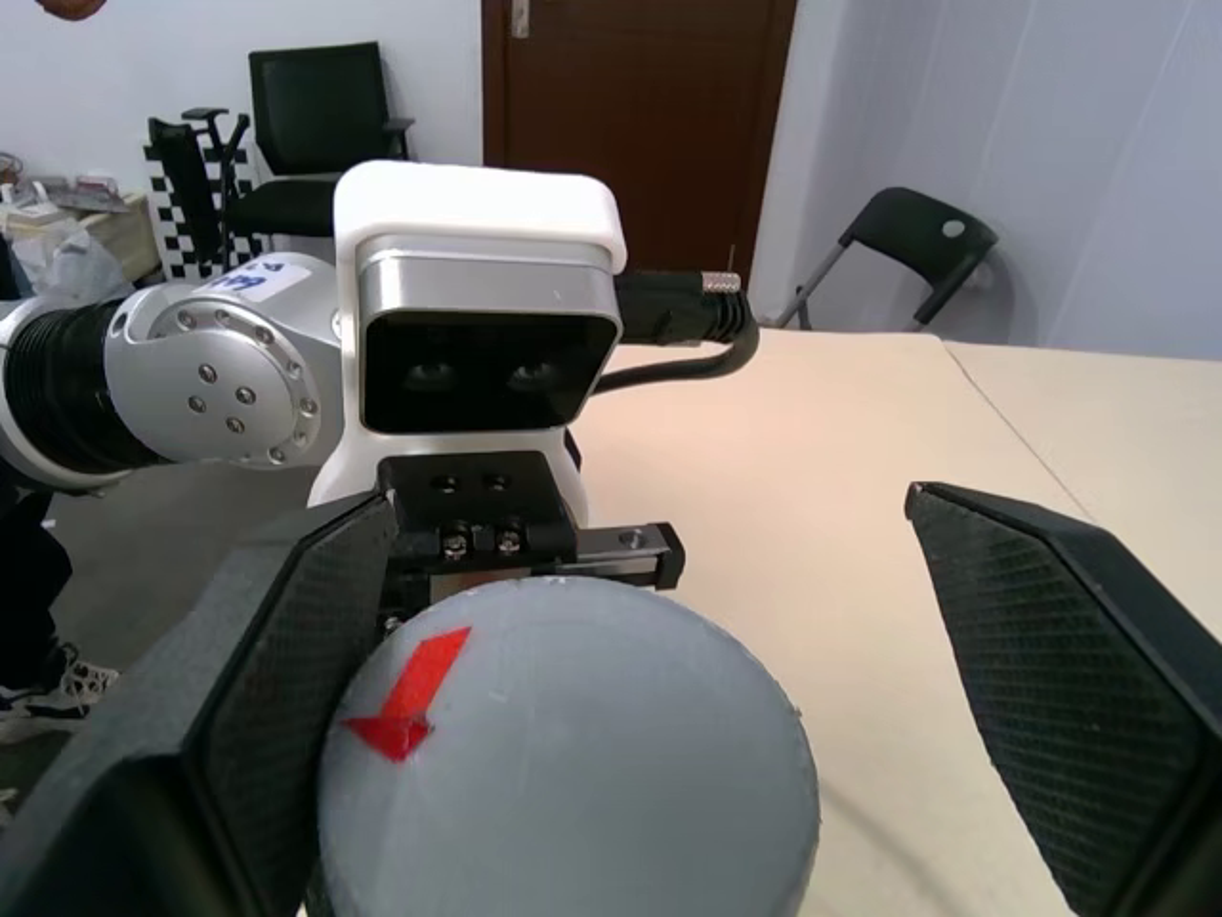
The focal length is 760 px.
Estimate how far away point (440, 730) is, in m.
0.072
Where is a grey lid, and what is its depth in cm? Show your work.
Location: (613, 765)
Edges: (325, 747), (808, 747)
Span in pixels = 808 - 325 = 483 px
Actual span ~ 4.7 cm
Distance = focal length * actual span / span in pixels = 760 * 4.7 / 483 = 7.4 cm
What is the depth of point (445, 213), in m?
0.119
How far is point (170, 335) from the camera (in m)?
0.215
